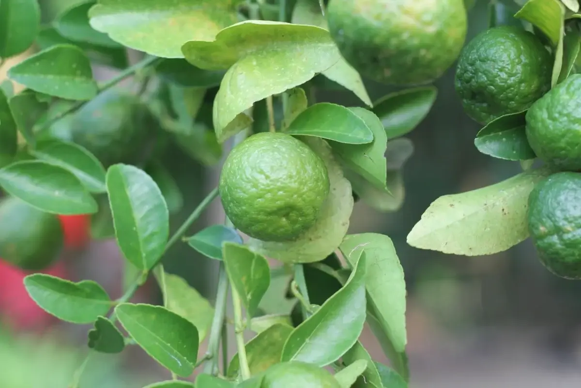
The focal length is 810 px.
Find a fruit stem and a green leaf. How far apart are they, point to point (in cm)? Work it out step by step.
Fruit stem: pixel (240, 335), depth ~ 33.3 cm
Green leaf: pixel (264, 57), depth ~ 32.8 cm
Difference in the image plane ~ 11.3 cm
Depth difference = 33.3 - 32.8 = 0.5 cm
Total distance = sqrt(difference in the image plane**2 + depth difference**2) = sqrt(11.3**2 + 0.5**2) = 11.3 cm
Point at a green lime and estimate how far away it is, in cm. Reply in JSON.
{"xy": [273, 186], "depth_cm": 31.7}
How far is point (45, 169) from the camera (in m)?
0.390
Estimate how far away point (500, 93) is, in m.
0.326
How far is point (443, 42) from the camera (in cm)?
29.8
